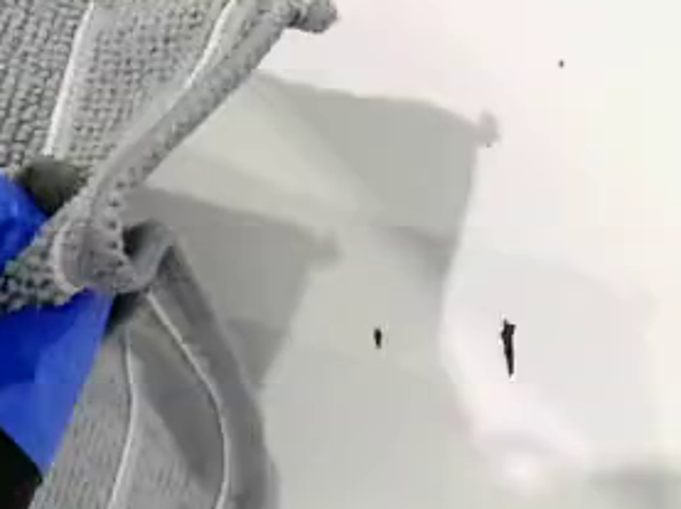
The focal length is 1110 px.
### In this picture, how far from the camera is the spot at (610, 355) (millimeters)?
191 millimeters.

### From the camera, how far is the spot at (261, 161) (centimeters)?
20.5 centimeters.

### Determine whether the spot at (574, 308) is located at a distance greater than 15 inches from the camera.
No.

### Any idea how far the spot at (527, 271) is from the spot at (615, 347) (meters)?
0.018 meters.

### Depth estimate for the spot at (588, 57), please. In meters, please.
0.181 meters.

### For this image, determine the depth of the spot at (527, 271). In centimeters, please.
19.3 centimeters.

